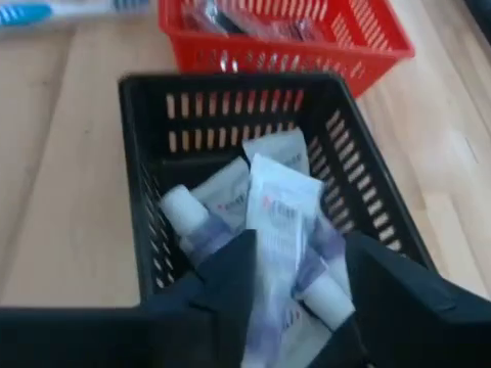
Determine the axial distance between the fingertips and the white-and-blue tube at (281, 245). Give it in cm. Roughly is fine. 3cm.
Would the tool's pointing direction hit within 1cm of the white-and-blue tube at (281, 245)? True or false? False.
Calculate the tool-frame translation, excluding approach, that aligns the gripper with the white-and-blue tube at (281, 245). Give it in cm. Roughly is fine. 1cm left, 2cm down.
